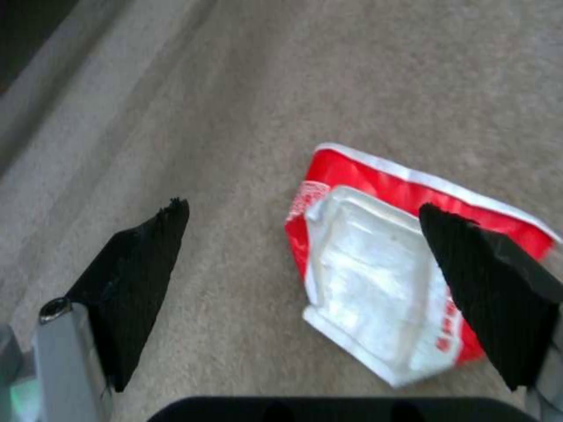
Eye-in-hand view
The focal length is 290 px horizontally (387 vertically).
1. which is deeper the point at (490, 265) or the point at (255, 35)
Reply in plain English.
The point at (255, 35) lies farther out.
2. Which is nearer to us in this shot, the point at (346, 246) or the point at (141, 398)? Reply in plain English.
The point at (346, 246) is the nearer one.
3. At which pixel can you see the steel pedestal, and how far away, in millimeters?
I don't see any steel pedestal in this image.
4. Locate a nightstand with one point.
I can't spot any nightstand.
5. is there a red-and-white packet here
Answer yes or no.
yes
